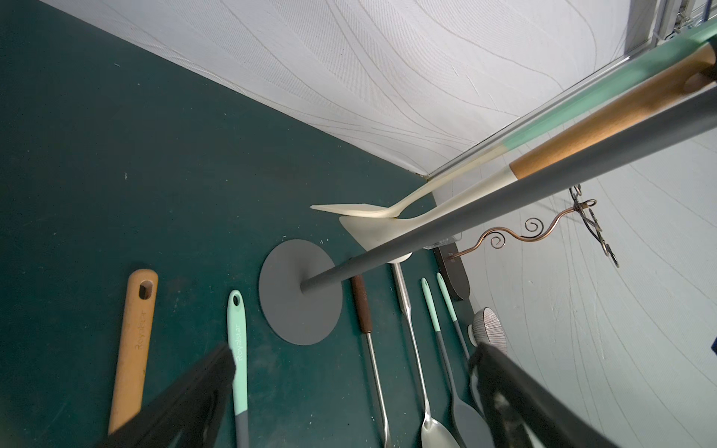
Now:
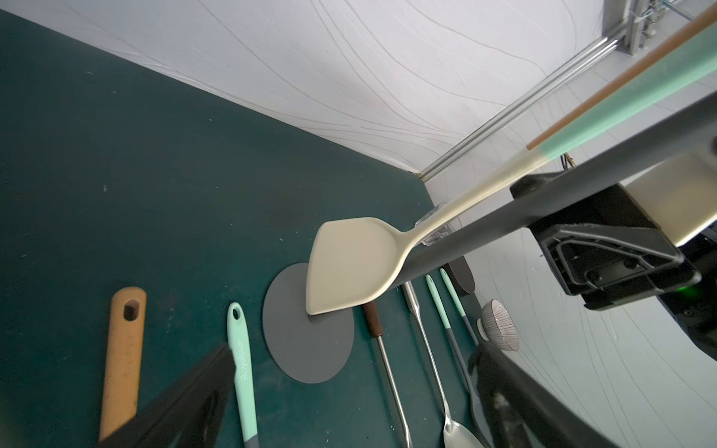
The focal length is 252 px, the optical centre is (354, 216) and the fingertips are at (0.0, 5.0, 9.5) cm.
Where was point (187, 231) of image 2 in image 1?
[197, 220]
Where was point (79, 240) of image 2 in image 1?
[102, 223]
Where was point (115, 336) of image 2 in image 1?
[130, 311]
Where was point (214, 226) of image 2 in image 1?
[222, 216]
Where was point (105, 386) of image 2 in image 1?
[119, 354]
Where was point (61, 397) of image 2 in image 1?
[83, 359]
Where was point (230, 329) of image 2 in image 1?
[230, 314]
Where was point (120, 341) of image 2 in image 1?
[135, 317]
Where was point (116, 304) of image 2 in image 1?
[132, 283]
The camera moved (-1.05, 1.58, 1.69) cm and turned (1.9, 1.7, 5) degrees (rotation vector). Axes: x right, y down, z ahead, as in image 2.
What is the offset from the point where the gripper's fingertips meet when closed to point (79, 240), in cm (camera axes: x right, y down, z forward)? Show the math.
In image 1: (102, 223)
Lens distortion: small
Corrected for the turn = (102, 223) rotated by (-1.9, -1.7, -5) degrees = (88, 255)
Shift in y = 255 - 240 = 15 px
Pixels from centre = 255 - 216 = 39 px
Depth = (focal length * move down - pixels from centre * move ahead) / shift = (252 * 1.58 - 39 * 1.69) / 15 = (398.16 - 65.91) / 15 = 332.25 / 15 = 22.1 cm
Right of the camera = (x - centre x) * depth / focal length = (79 - 354) * 22.1 / 252 = -24.1 cm
Down from the camera = (y - centre y) * depth / focal length = (240 - 216) * 22.1 / 252 = 2.1 cm
From the fingertips = (right, down, depth) - fingertips = (-24.1, 2.1, 22.1) - (0.0, 5.0, 9.5) = (-24.1, -2.9, 12.6) cm
Is that point where the fingertips would close? no
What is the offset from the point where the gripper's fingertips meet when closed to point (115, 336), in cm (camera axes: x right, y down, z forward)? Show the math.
In image 1: (130, 311)
Lens distortion: small
Corrected for the turn = (130, 311) rotated by (-1.9, -1.7, -5) degrees = (123, 344)
Shift in x = 123 - 115 = 8 px, too small to triangulate
Depth by eye ≈ 19.1 cm
Right of the camera ≈ -18.2 cm
Down from the camera ≈ 8.6 cm
From the fingertips = (right, down, depth) - fingertips = (-18.2, 8.6, 19.1) - (0.0, 5.0, 9.5) = (-18.2, 3.6, 9.6) cm
Is that point where the fingertips would close? no
